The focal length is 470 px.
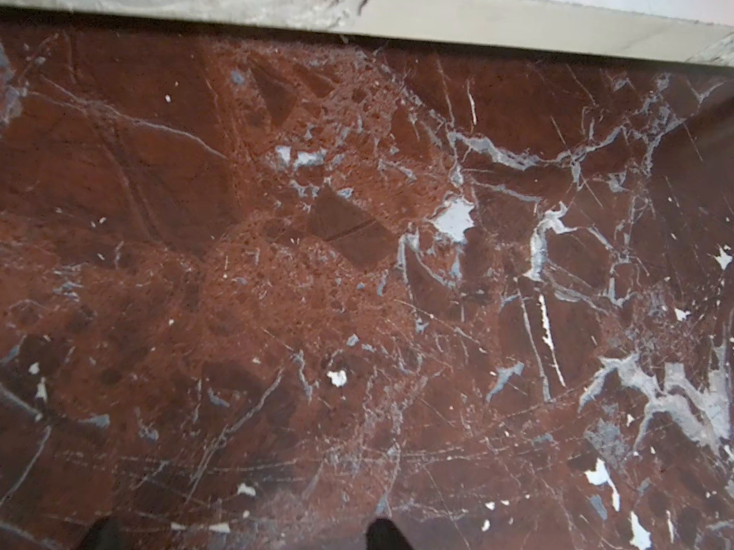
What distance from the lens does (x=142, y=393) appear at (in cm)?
11.8

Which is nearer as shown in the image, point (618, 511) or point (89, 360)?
point (89, 360)

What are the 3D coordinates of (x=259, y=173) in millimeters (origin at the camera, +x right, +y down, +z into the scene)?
(-37, -32, 155)

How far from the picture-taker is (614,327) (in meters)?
0.223

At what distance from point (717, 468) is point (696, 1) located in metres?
0.165

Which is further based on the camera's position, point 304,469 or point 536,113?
point 536,113

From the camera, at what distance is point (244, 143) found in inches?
6.10

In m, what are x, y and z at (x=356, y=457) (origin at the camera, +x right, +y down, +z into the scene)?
(-0.005, 0.052, 0.147)

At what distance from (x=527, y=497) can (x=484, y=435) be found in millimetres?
24

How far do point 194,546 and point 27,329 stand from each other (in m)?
0.069

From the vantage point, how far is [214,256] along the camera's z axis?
13.9cm

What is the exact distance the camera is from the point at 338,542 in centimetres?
13.7

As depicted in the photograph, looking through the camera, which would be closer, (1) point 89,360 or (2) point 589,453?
(1) point 89,360

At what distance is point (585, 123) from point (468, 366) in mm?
137

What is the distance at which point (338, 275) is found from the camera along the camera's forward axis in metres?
0.161

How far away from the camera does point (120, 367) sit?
0.116 metres

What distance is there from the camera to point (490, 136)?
218mm

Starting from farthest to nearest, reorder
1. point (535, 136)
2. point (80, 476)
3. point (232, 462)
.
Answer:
point (535, 136), point (232, 462), point (80, 476)

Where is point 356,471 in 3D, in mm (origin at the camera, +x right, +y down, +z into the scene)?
(-5, 55, 146)

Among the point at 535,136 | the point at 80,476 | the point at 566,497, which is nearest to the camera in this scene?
the point at 80,476

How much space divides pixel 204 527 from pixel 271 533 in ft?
0.063

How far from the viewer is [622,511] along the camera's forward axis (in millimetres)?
197

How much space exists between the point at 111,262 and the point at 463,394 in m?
0.123
